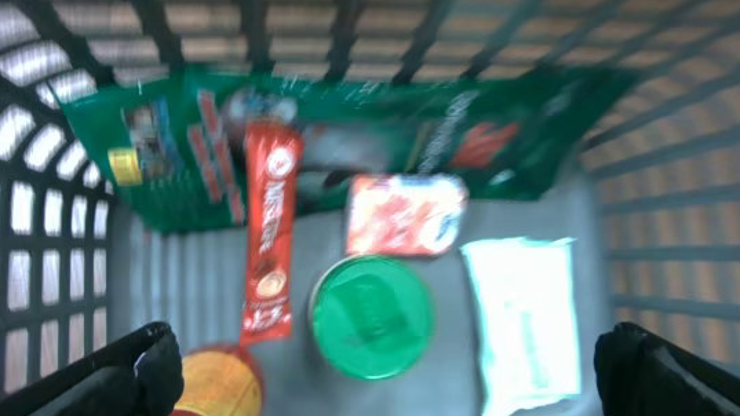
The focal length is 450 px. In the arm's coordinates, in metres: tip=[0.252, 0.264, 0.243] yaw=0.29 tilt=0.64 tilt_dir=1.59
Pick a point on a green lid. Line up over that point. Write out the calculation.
Green lid: at (371, 306)
Where the gripper would land: (338, 294)
Offset right in the picture ≈ 0.017 m
Offset up in the picture ≈ -0.006 m
Picture right, in the arm's axes = (cos(yaw), sin(yaw)) = (cos(0.29), sin(0.29)) = (0.958, 0.286)
Picture up, in the arm's axes = (-sin(yaw), cos(yaw)) = (-0.286, 0.958)
Move = offset right × picture right + offset up × picture up = 0.017 × (0.958, 0.286) + (-0.006) × (-0.286, 0.958) = (0.018, -0.001) m
New position = tip + move = (0.252, 0.264) + (0.018, -0.001) = (0.270, 0.263) m
Length of the move = √(0.018² + (-0.001)²) = 0.018 m
Lined up to begin with (within 0.02 m)? 0.018 < 0.02, so yes
